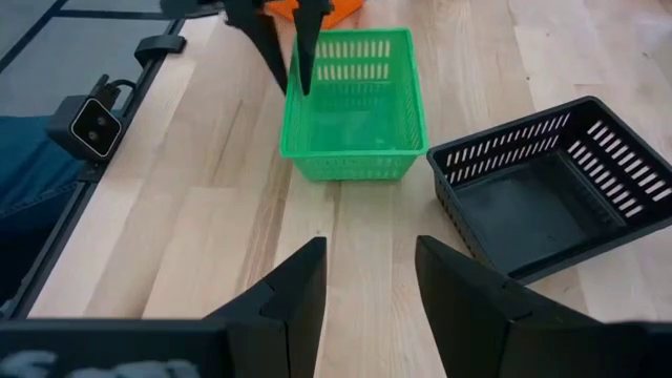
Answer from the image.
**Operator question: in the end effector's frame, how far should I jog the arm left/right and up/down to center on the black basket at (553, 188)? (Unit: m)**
Right 0.173 meters / down 0.043 meters.

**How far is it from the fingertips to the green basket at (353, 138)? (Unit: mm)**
228 millimeters.

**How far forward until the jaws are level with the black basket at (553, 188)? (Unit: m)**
0.174 meters.

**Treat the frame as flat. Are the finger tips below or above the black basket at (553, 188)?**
Below.

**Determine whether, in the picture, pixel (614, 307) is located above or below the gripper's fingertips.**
Below.

